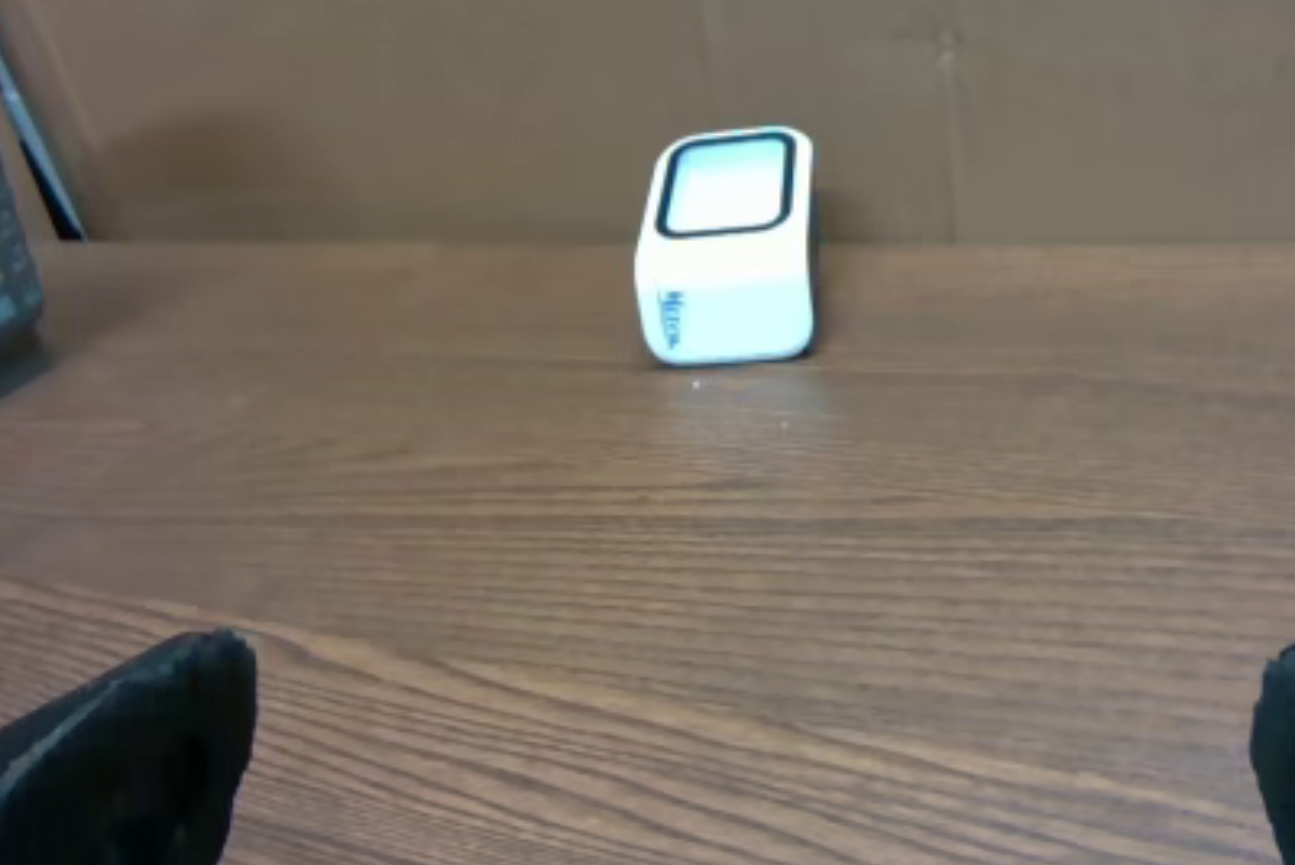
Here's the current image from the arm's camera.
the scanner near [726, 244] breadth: 9.4 centimetres
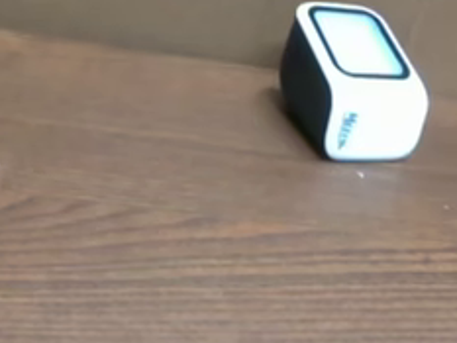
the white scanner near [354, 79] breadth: 11.7 centimetres
